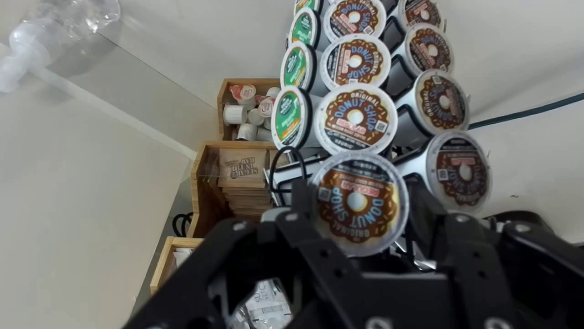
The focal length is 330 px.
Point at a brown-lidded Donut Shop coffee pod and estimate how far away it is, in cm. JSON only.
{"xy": [357, 221], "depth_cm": 16.2}
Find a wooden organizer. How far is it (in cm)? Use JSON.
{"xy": [200, 183], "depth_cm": 43.0}
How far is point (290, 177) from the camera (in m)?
0.214
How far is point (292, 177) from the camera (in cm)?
21.4
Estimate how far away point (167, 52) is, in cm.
50.4
